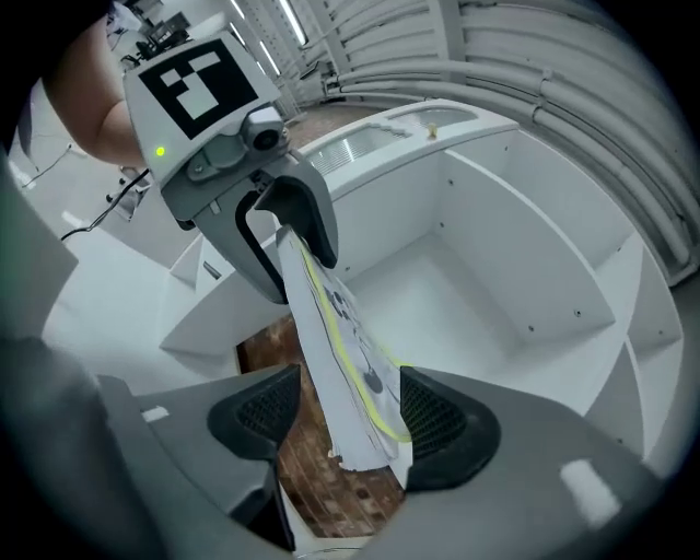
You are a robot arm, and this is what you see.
What's the z-distance of the point at (481, 365) from the camera? Measure in cm. Digits only. -> 28.6
Which is nearer in depth, the point at (303, 342) or the point at (435, 170)? -> point at (303, 342)
the point at (265, 364) or the point at (370, 178) nearer to camera -> point at (370, 178)
how far is the point at (294, 347) from the point at (435, 170) in real life
Measure in cm. Digits only. -> 60.2
